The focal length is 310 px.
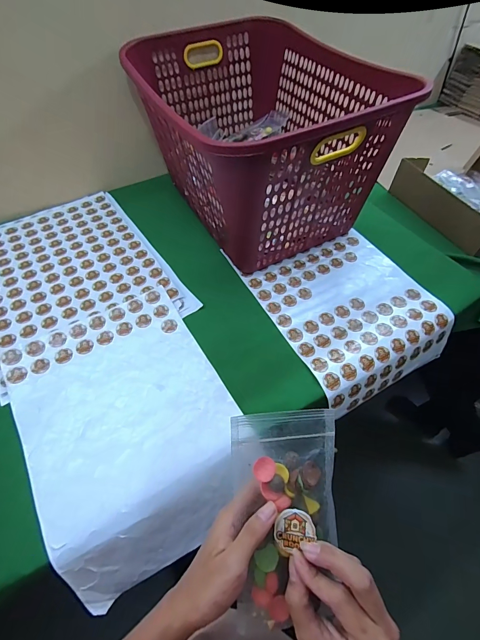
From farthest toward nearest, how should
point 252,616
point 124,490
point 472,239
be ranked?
1. point 472,239
2. point 124,490
3. point 252,616

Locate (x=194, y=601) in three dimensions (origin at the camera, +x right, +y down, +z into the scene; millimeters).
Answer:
(-34, 210, 234)

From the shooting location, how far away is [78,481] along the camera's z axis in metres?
0.468

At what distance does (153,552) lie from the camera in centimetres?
46.5

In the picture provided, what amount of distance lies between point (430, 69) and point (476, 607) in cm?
210.0

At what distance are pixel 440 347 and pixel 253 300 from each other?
407 mm

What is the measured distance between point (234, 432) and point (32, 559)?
15.43 inches

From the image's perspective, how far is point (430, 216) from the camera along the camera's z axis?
0.838 meters

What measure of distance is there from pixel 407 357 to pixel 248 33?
87.8cm

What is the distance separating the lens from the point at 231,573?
0.230 metres

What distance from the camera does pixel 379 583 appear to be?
137.5 centimetres

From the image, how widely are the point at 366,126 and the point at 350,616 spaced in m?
0.610

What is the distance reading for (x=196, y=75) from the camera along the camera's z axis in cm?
81.1

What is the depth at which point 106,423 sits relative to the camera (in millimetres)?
517

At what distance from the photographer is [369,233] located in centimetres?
77.7

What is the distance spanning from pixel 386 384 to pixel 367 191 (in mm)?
416

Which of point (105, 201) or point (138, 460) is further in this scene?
point (105, 201)

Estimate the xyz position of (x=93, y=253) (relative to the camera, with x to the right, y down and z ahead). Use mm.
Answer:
(-354, -161, 755)

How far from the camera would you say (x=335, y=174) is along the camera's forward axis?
1.903 ft

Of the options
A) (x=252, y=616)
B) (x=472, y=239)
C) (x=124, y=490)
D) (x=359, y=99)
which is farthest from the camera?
(x=472, y=239)

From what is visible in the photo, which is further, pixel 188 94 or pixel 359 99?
pixel 188 94

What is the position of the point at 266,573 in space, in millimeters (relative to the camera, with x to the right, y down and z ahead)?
(21, 206, 255)

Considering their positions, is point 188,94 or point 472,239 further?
point 188,94
